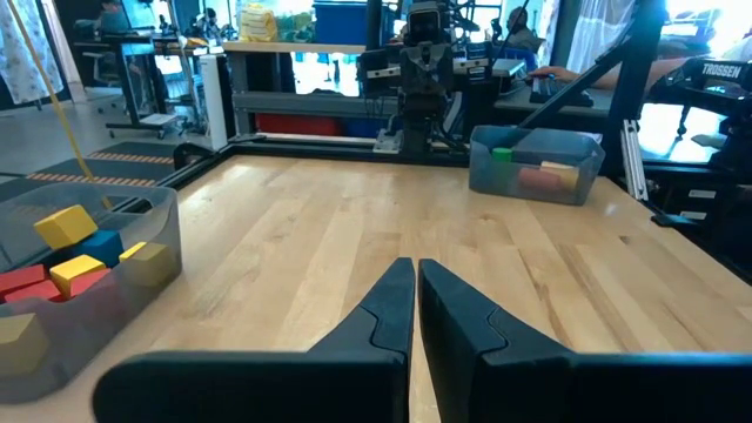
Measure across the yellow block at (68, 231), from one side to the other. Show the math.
Physical size ≈ 3.3 cm
Edges: (58, 211), (74, 243)
Apparent size = √((74 − 58)² + (243 − 211)²) = 36 px
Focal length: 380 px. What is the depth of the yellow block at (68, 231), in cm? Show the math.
Depth = focal length × physical size ÷ apparent size = 380 × 3.3 ÷ 36 = 34.8 cm
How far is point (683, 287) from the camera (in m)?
0.390
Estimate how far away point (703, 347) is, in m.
0.314
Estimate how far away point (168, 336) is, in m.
0.310
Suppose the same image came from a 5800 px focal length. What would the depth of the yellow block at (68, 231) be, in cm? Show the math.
Depth = focal length × physical size ÷ apparent size = 5800 × 3.3 ÷ 36 = 531.7 cm
